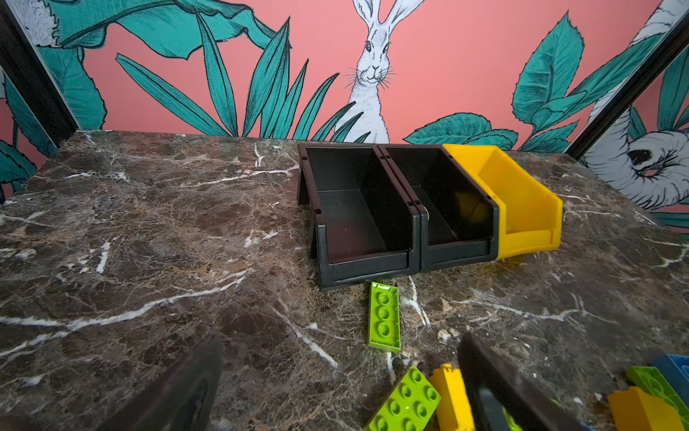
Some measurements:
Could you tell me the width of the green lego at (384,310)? about 1.3 inches
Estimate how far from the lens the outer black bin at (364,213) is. about 14.8 inches
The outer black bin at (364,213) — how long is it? about 7.1 inches
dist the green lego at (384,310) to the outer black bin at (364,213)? about 5.8 inches
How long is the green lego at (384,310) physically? about 2.6 inches
